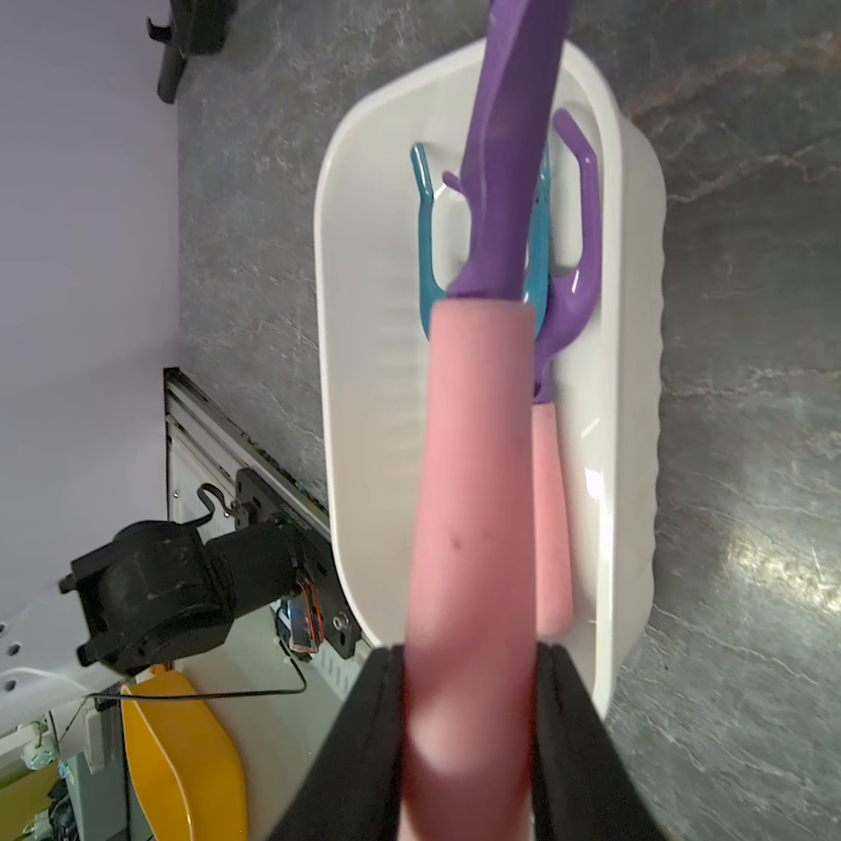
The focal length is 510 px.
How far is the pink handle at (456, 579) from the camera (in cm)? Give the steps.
Actual size ≈ 1.8 cm
Edges: (410, 578), (534, 581)
Apparent size = √((534 - 410)² + (581 - 578)²) = 124 px
Distance from the camera = focal length · actual size / apparent size = 510 · 1.8 / 124 = 7.4 cm
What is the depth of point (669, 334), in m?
0.21
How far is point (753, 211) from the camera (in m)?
0.18
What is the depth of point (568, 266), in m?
0.23
